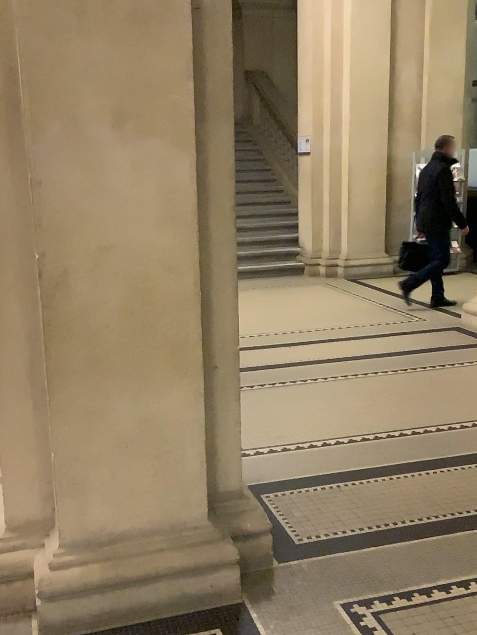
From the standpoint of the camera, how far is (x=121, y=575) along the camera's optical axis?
2605 millimetres

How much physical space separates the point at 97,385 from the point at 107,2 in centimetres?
123

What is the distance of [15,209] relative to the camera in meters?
2.40

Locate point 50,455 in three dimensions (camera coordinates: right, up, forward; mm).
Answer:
(-658, -486, 2629)

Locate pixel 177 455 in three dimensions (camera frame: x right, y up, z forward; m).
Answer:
(-0.22, -0.50, 2.69)

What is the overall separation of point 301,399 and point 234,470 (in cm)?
200

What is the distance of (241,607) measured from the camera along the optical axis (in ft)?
8.83

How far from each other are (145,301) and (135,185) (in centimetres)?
39

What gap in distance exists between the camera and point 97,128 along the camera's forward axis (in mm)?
2365

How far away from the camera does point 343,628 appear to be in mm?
2549

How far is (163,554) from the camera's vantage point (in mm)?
2658

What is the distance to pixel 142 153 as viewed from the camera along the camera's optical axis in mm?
2445

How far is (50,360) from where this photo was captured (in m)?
2.51

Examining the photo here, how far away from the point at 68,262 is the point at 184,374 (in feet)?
1.86

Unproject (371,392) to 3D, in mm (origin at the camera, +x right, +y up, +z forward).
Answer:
(885, -500, 4995)

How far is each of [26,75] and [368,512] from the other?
2308 millimetres

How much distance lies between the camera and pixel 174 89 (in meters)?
2.52
